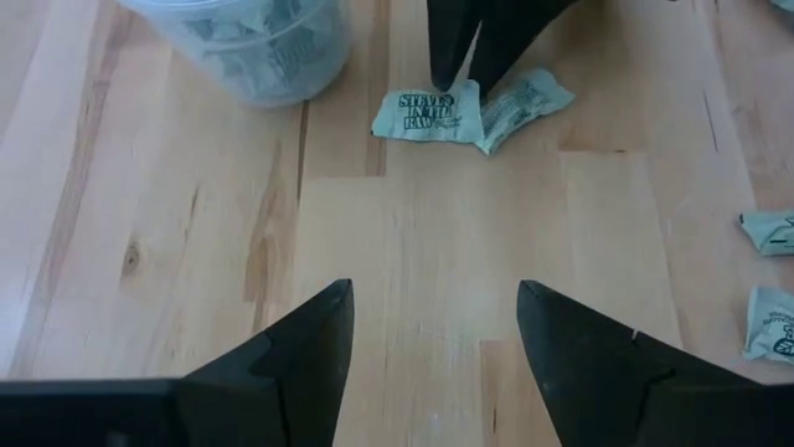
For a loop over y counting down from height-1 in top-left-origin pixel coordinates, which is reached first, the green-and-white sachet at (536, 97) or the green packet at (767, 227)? the green packet
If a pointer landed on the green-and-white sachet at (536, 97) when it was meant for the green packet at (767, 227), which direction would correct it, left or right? right
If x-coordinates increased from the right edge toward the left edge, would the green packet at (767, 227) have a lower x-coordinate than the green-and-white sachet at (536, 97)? yes
